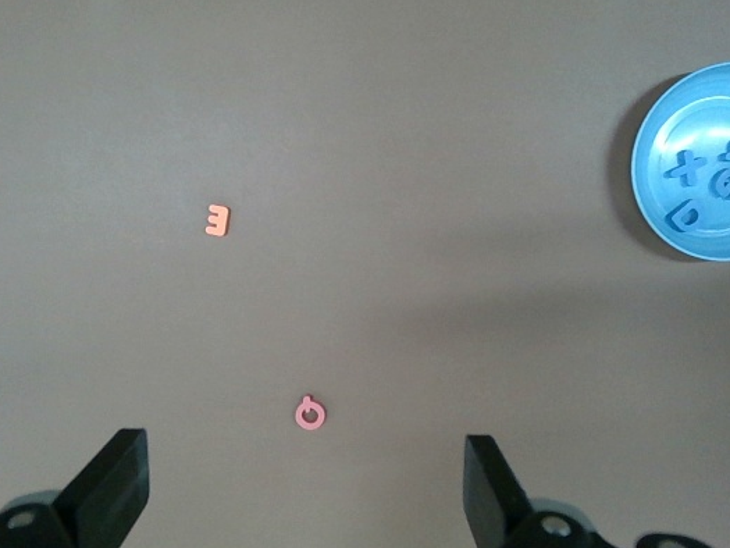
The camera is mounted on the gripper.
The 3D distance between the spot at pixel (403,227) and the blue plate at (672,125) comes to 29.4 centimetres.
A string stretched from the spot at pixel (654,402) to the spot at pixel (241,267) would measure 48.0 centimetres.
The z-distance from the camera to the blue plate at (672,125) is 56.0 centimetres.
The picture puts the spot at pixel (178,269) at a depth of 58.3 centimetres.
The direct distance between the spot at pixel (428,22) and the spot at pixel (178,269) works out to 37.2 centimetres.
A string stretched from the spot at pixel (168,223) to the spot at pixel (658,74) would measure 53.7 centimetres.
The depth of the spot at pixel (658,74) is 55.9 centimetres.
